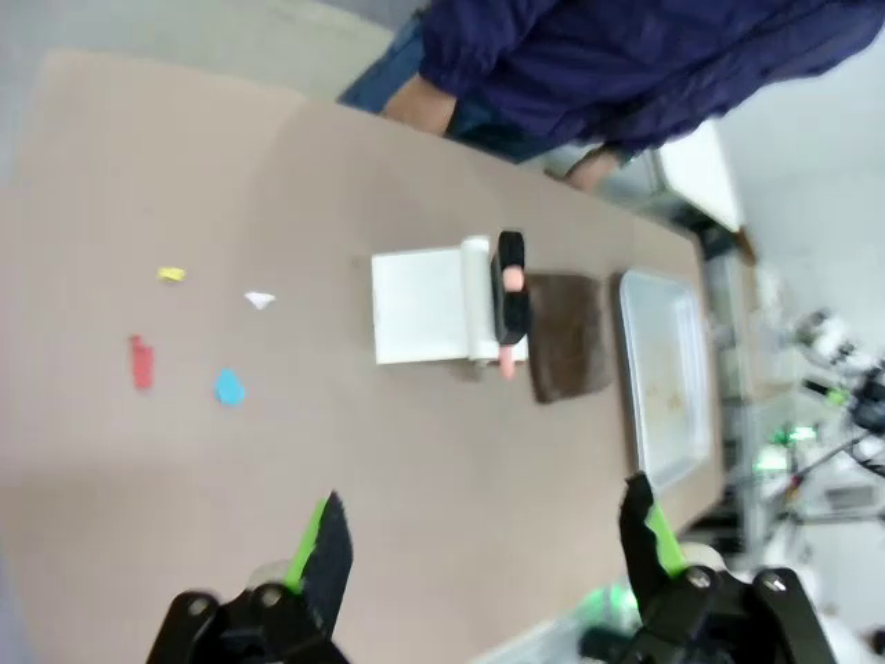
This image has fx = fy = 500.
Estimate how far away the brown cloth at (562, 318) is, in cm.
64.3
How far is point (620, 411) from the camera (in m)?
0.71
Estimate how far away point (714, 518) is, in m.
1.82
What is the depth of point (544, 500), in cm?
57.7
